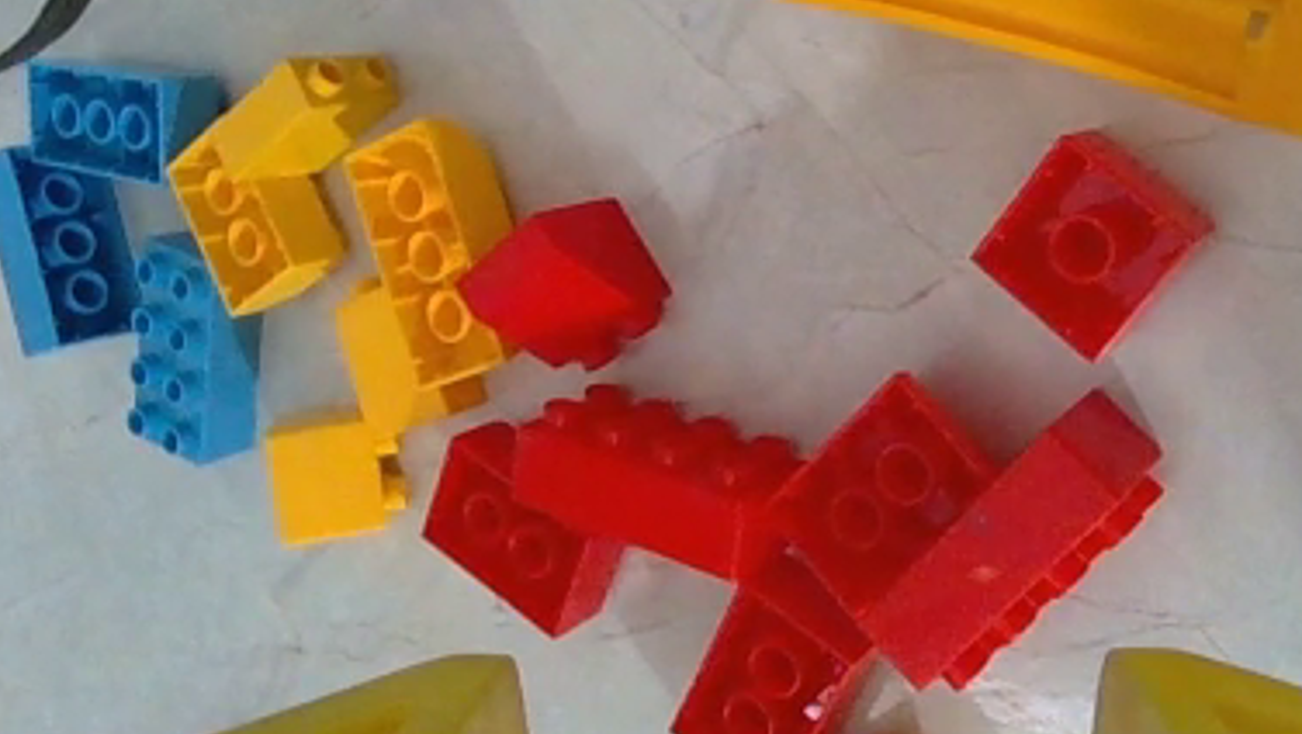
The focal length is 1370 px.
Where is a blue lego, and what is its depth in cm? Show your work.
Location: (57, 219)
Edges: (42, 168), (85, 340)
Span in the image = √((85 - 42)² + (340 - 168)²) = 177 px
Real span ≈ 5.5 cm
Depth = focal length · real span / span in the image = 1370 · 5.5 / 177 = 42.6 cm
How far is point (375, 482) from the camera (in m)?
0.374
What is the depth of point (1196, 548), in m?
0.276
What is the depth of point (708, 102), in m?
0.320
